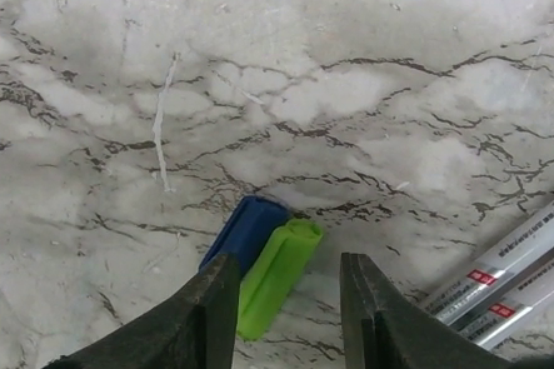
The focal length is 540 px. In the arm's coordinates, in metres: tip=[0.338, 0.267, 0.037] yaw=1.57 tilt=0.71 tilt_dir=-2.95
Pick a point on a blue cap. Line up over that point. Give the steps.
Blue cap: at (241, 232)
Spot straight below the gripper: (298, 251)
Error right in the picture ≈ -0.017 m
Error up in the picture ≈ 0.006 m
Picture right, in the arm's axes = (cos(yaw), sin(yaw)) = (cos(1.57), sin(1.57)) = (0.001, 1.000)
Picture up, in the arm's axes = (-sin(yaw), cos(yaw)) = (-1.000, 0.001)
Move = error right * picture right + error up * picture up = -0.017 * (0.001, 1.000) + 0.006 * (-1.000, 0.001) = (-0.006, -0.017) m
Target = tip + move = (0.338, 0.267) + (-0.006, -0.017) = (0.332, 0.250) m
Length of the move = sqrt((-0.006)^2 + (-0.017)^2) = 0.018 m
Lined up before the move (within 0.02 m)? 0.018 < 0.02, so yes
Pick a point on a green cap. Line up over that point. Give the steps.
Green cap: at (278, 278)
Spot straight below the gripper: (298, 251)
Error right in the picture ≈ -0.007 m
Error up in the picture ≈ -0.009 m
Picture right, in the arm's axes = (cos(yaw), sin(yaw)) = (cos(1.57), sin(1.57)) = (0.001, 1.000)
Picture up, in the arm's axes = (-sin(yaw), cos(yaw)) = (-1.000, 0.001)
Move = error right * picture right + error up * picture up = -0.007 * (0.001, 1.000) + (-0.009) * (-1.000, 0.001) = (0.009, -0.007) m
Target = tip + move = (0.338, 0.267) + (0.009, -0.007) = (0.347, 0.260) m
Length of the move = sqrt(0.009^2 + (-0.007)^2) = 0.011 m
Lined up before the move (within 0.02 m)? 0.011 < 0.02, so yes
